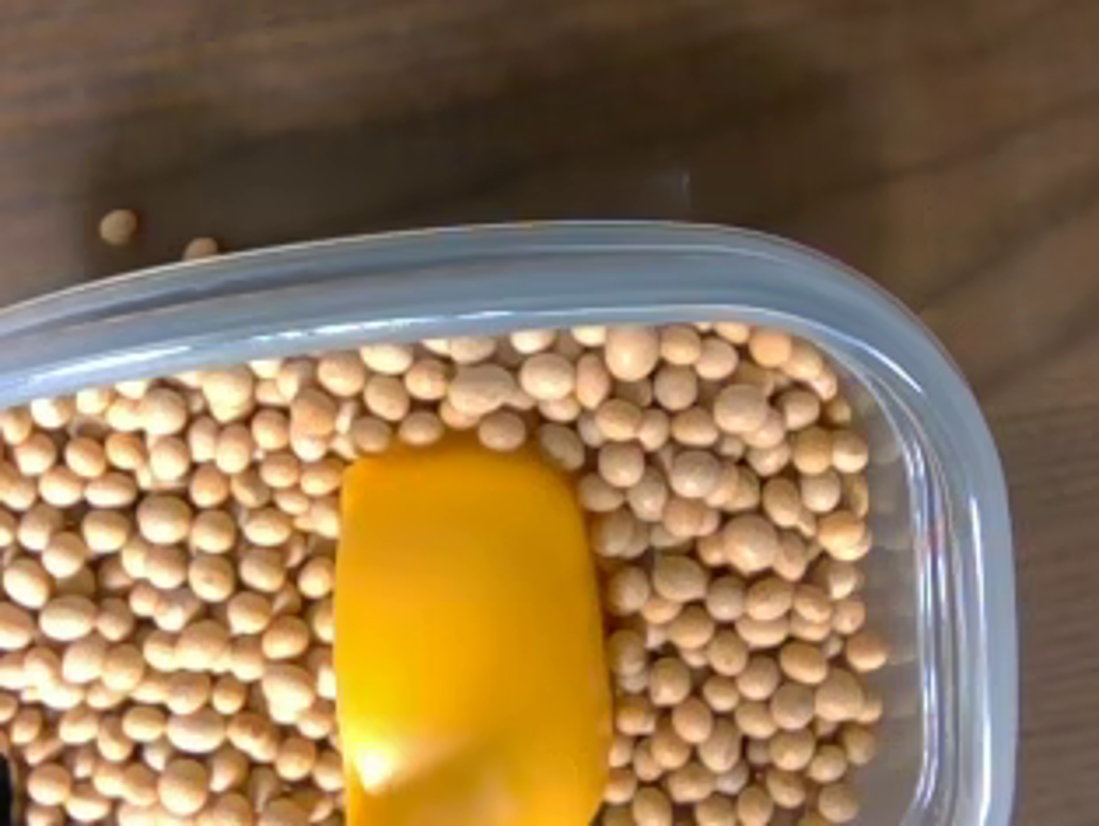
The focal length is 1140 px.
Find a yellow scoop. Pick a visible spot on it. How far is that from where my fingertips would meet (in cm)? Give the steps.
Where the fingertips would meet: at (519, 747), depth ≈ 9.5 cm
Yellow scoop: at (474, 684), depth ≈ 15.5 cm
Forward = object depth − fingertip depth = 15.5 − 9.5 = 6.0 cm
Right of the fingertips ≈ -0.6 cm
Down from the fingertips ≈ 1.4 cm
Distance = √(forward² + right² + down²) = √(6.0² + (-0.6)² + 1.4²) = 6.2 cm
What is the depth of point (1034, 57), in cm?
20.3
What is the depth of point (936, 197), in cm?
20.9
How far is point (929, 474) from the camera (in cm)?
14.8
